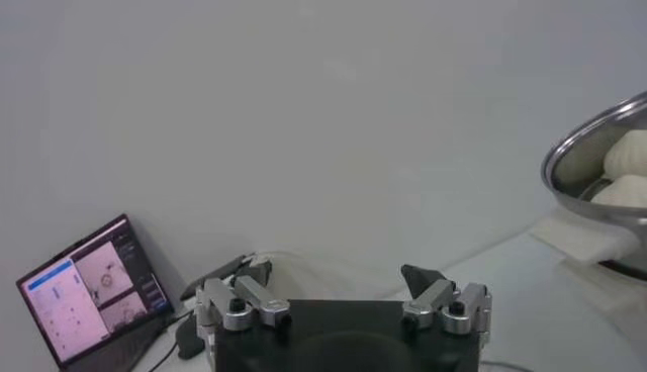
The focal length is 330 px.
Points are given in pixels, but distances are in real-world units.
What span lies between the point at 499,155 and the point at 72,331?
1.039m

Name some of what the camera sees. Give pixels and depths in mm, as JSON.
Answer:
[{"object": "lit laptop screen", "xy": [93, 288], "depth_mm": 767}]

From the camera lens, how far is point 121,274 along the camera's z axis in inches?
29.53

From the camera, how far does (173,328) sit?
662 mm

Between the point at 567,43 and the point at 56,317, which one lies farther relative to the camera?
the point at 56,317

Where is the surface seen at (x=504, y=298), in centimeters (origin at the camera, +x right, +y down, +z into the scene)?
(29.6, 18.3, 54.3)

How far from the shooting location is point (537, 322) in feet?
1.550

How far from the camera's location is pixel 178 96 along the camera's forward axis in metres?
0.673

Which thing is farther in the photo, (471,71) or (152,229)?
(152,229)

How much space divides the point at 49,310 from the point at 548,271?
1.079 m

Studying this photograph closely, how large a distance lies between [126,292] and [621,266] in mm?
868

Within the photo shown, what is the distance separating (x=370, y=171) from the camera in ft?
2.186

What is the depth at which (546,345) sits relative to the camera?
1.432ft

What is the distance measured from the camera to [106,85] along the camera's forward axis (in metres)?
0.685

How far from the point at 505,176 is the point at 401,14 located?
36.1 cm

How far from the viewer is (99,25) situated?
658 mm

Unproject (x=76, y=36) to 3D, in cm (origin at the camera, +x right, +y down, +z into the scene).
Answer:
(-50.5, -30.5, 66.8)

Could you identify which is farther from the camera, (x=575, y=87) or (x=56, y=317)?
(x=56, y=317)
